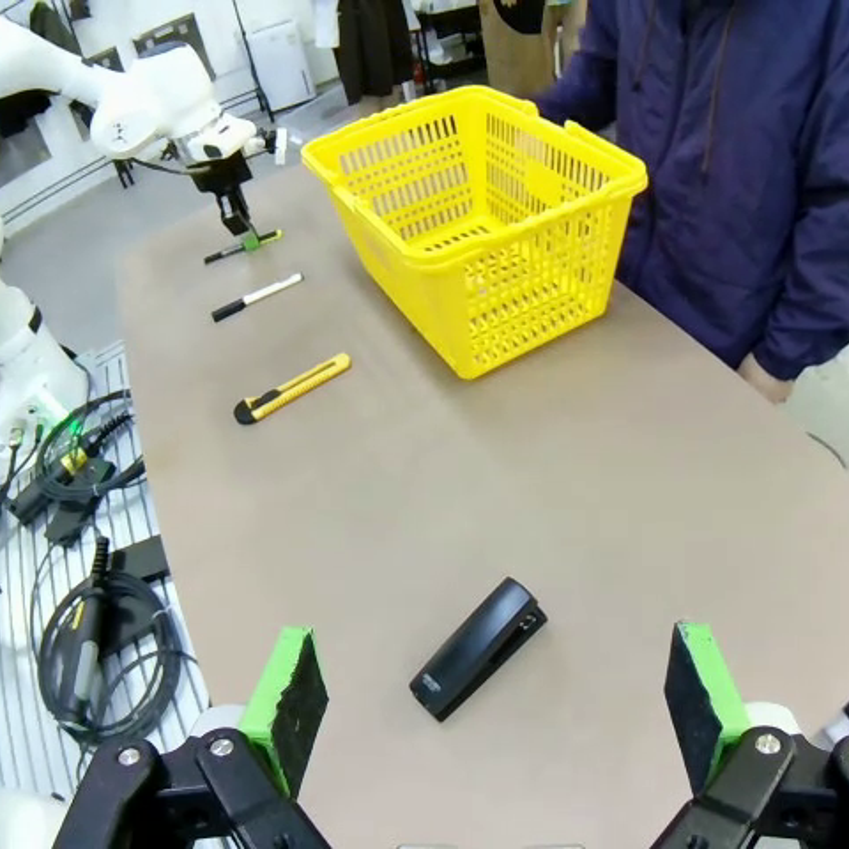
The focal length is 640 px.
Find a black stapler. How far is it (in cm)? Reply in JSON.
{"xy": [508, 618], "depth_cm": 45.2}
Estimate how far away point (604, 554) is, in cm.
52.9
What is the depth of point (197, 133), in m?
0.74
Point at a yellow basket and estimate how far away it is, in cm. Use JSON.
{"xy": [483, 213], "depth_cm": 85.7}
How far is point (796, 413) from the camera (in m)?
1.72
